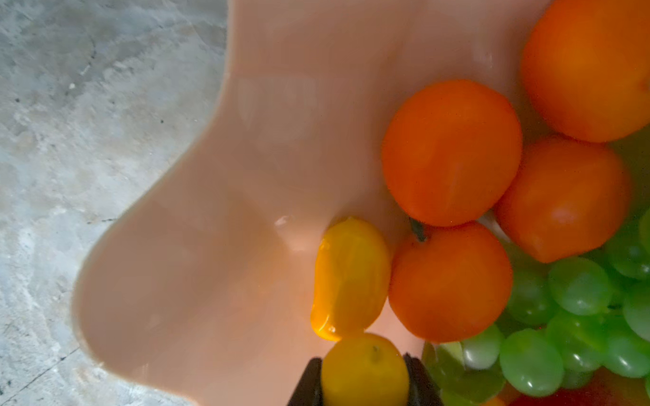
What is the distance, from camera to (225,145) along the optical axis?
85 millimetres

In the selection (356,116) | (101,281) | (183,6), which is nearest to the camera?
(101,281)

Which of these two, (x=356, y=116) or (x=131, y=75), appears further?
(x=131, y=75)

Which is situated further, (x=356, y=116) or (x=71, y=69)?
(x=71, y=69)

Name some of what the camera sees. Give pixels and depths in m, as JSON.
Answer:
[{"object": "small oval yellow plastic kumquat", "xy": [365, 404], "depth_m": 0.077}, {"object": "peach-pink scalloped plastic bowl", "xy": [288, 59], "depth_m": 0.078}]

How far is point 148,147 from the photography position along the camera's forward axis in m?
0.140

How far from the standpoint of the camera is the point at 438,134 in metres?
0.085

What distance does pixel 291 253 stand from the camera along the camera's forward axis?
0.376 ft

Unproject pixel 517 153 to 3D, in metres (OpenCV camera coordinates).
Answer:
(0.056, -0.013, 0.086)

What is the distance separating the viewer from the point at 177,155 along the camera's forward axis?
5.50 inches

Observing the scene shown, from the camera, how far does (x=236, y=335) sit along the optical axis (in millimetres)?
106

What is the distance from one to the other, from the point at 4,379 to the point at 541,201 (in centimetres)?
24.8

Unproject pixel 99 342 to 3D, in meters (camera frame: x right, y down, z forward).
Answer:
(-0.051, 0.030, 0.081)

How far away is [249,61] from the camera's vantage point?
0.075 metres

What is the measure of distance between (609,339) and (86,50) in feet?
0.699

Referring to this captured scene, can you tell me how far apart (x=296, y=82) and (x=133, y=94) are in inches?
3.38

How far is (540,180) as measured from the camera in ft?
0.295

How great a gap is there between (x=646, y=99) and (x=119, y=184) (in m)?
0.183
